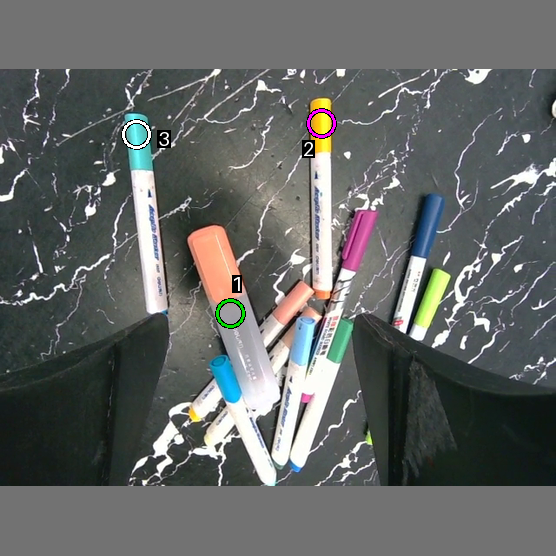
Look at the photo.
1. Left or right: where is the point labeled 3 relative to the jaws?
left
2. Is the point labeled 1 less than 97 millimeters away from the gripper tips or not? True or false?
true
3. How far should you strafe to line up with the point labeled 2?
right 36 millimeters
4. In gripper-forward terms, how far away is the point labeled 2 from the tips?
117 millimeters
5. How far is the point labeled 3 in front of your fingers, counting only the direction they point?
103 millimeters
